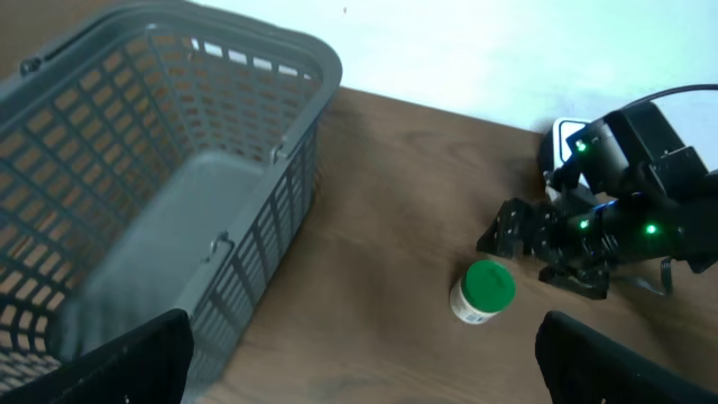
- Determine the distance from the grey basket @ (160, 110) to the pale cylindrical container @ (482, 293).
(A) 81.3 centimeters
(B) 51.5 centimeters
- (B) 51.5 centimeters
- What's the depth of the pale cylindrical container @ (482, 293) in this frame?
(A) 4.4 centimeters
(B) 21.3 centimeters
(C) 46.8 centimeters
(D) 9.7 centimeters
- (C) 46.8 centimeters
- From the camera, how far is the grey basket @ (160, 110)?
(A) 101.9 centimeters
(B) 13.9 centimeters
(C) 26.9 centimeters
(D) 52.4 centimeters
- (D) 52.4 centimeters
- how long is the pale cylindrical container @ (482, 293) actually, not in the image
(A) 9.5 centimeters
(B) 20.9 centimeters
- (A) 9.5 centimeters
